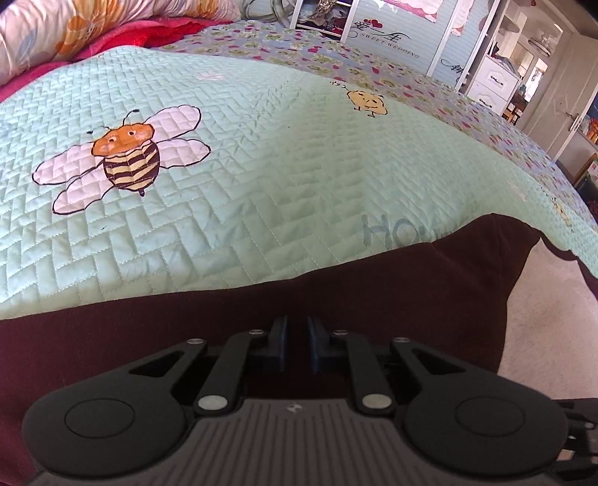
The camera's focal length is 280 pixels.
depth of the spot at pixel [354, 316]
14.9 centimeters.
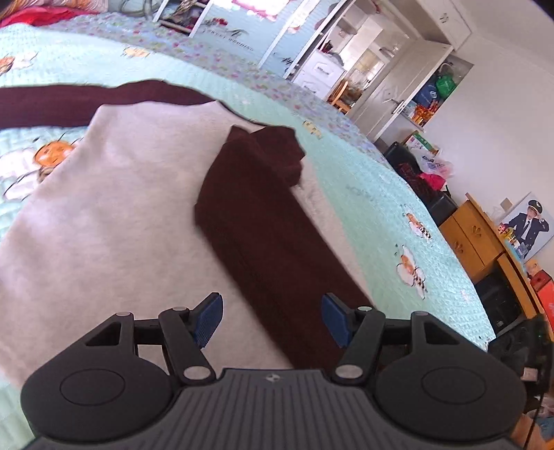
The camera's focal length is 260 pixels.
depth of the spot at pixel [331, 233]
30.7 centimeters.
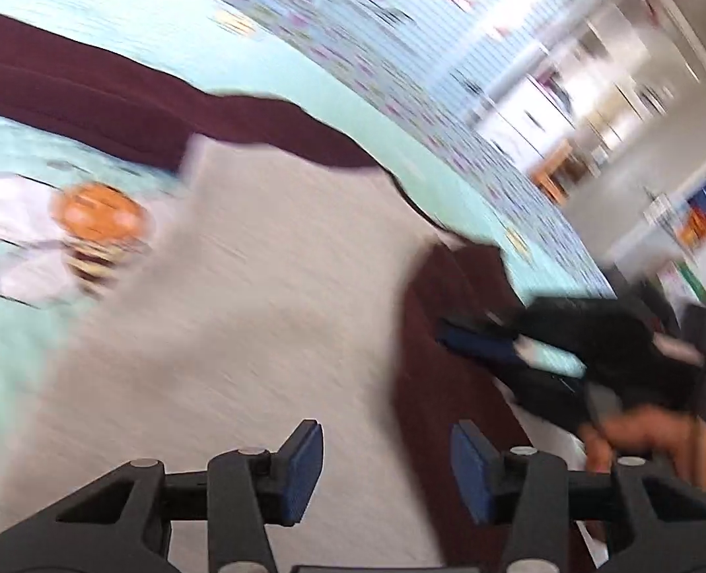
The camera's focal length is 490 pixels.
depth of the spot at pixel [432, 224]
53.8 centimeters.
